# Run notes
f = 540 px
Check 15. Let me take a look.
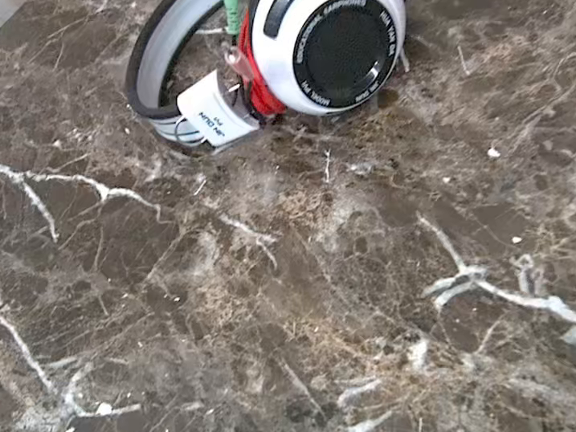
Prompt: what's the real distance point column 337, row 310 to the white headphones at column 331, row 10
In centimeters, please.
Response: 15.4 centimeters

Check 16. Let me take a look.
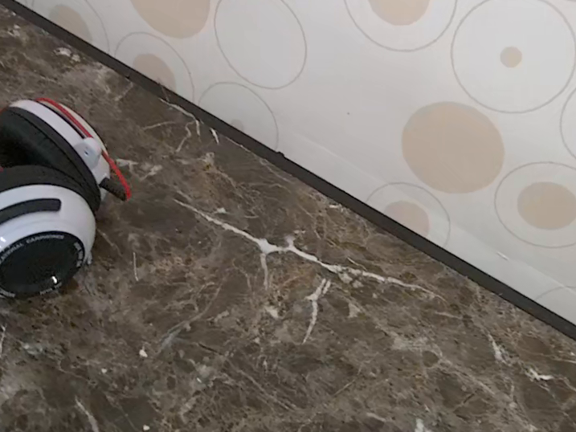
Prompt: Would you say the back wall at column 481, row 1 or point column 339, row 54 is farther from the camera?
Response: Point column 339, row 54

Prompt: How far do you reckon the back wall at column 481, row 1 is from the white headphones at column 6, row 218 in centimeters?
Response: 39.1 centimeters

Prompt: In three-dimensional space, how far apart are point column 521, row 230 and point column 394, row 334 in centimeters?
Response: 17.9 centimeters

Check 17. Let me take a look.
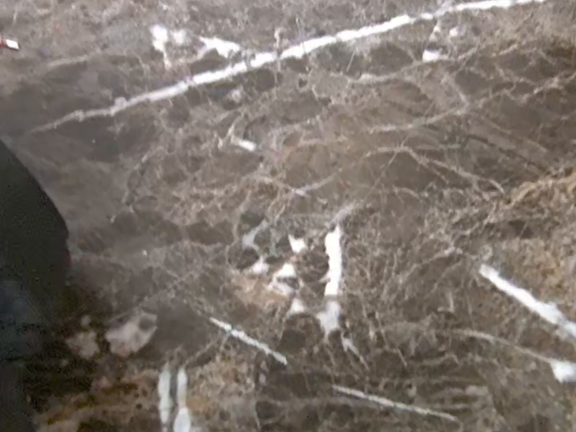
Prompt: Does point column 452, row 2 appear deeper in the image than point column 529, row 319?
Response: Yes

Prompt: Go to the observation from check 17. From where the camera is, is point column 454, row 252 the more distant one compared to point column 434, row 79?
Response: No

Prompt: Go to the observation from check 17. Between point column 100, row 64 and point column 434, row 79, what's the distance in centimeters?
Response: 14.7 centimeters

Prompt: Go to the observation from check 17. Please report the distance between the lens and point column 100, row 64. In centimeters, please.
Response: 24.8 centimeters

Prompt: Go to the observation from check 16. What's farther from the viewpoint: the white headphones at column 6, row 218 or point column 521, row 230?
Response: Point column 521, row 230

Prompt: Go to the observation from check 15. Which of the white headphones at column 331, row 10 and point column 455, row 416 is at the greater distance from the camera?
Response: The white headphones at column 331, row 10

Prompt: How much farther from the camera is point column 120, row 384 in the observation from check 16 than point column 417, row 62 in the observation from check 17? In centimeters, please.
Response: 19.4 centimeters

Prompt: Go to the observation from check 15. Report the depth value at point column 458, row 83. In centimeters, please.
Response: 34.5 centimeters

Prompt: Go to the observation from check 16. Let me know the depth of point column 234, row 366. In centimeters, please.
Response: 46.0 centimeters

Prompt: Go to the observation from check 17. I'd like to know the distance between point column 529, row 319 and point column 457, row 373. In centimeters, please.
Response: 3.2 centimeters

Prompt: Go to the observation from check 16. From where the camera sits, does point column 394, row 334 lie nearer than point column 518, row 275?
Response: Yes

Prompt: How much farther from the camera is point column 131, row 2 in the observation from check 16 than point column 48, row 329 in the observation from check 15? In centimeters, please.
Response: 23.6 centimeters

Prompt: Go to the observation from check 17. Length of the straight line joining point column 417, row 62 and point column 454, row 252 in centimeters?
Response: 9.1 centimeters

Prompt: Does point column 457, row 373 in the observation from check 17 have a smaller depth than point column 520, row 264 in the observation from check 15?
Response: Yes

